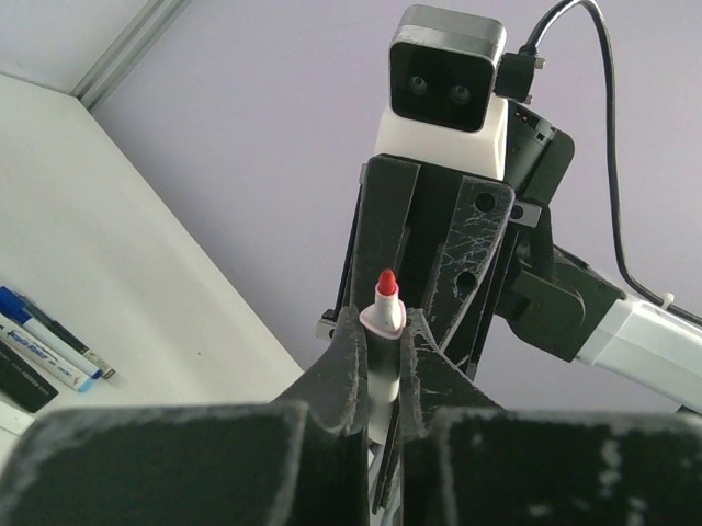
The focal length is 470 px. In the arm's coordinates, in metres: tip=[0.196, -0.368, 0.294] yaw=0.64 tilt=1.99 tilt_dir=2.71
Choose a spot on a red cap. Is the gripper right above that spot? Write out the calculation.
Red cap: pixel (388, 279)
Spot straight below the gripper: below the picture
Error right in the picture ≈ -0.015 m
Error up in the picture ≈ -0.027 m, ignoring height (the point only appears above the landing spot because of the viewpoint)
Picture right, in the arm's axes = (cos(yaw), sin(yaw)) = (cos(0.64), sin(0.64)) = (0.802, 0.597)
Picture up, in the arm's axes = (-sin(yaw), cos(yaw)) = (-0.597, 0.802)
Move = error right × picture right + error up × picture up = -0.015 × (0.802, 0.597) + (-0.027) × (-0.597, 0.802) = (0.004, -0.031) m
Goal = tip + move = (0.196, -0.368) + (0.004, -0.031) = (0.200, -0.399) m
Distance to move = √(0.004² + (-0.031)²) = 0.031 m
Lined up (within 0.02 m)? 0.031 ≥ 0.02, so no
